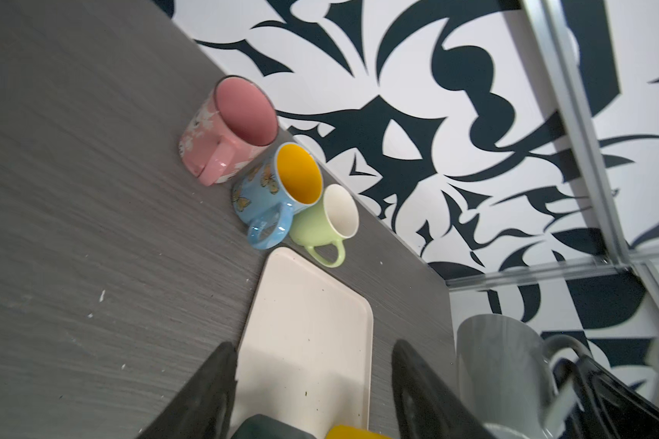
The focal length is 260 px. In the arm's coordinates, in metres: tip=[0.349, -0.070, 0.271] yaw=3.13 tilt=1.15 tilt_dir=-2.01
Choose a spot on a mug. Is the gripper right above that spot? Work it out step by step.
Mug: at (500, 372)
Where the gripper would land: (133, 363)
Offset right in the image ~ 0.223 m
Offset up in the image ~ -0.009 m
Image right, in the arm's axes = (cos(yaw), sin(yaw)) = (cos(3.13), sin(3.13)) = (-1.000, 0.012)
Image up, in the arm's axes = (-sin(yaw), cos(yaw)) = (-0.012, -1.000)
Move = offset right * image right + offset up * image up = 0.223 * (-1.000, 0.012) + (-0.009) * (-0.012, -1.000) = (-0.223, 0.012) m
Goal = tip + move = (0.349, -0.070) + (-0.223, 0.012) = (0.126, -0.058) m
Length of the move = sqrt((-0.223)**2 + 0.012**2) = 0.223 m
Lined up (within 0.02 m)? 0.223 >= 0.02, so no
